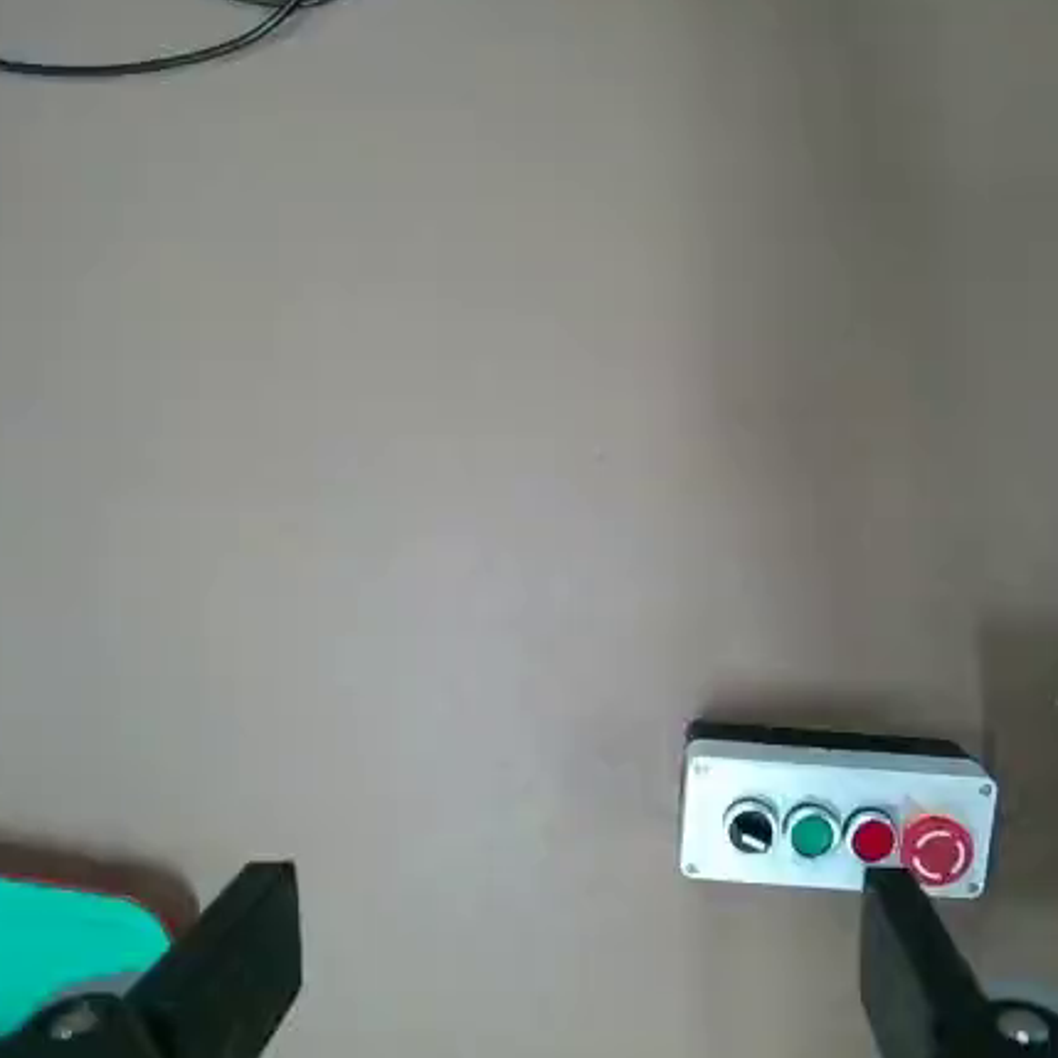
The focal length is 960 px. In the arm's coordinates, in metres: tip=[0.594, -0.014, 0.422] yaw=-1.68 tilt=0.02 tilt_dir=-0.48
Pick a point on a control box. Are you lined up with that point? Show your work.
Control box: at (832, 783)
Where the gripper would land: (631, 578)
Offset right in the image ≈ 0.111 m
Offset up in the image ≈ -0.107 m
Image right, in the arm's axes = (cos(yaw), sin(yaw)) = (cos(-1.68), sin(-1.68)) = (-0.109, -0.994)
Image up, in the arm's axes = (-sin(yaw), cos(yaw)) = (0.994, -0.109)
Move = offset right · image right + offset up · image up = 0.111 · (-0.109, -0.994) + (-0.107) · (0.994, -0.109) = (-0.118, -0.099) m
Target = tip + move = (0.594, -0.014) + (-0.118, -0.099) = (0.476, -0.113) m
Length of the move = √((-0.118)² + (-0.099)²) = 0.154 m
Lined up (within 0.02 m)? 0.154 ≥ 0.02, so no
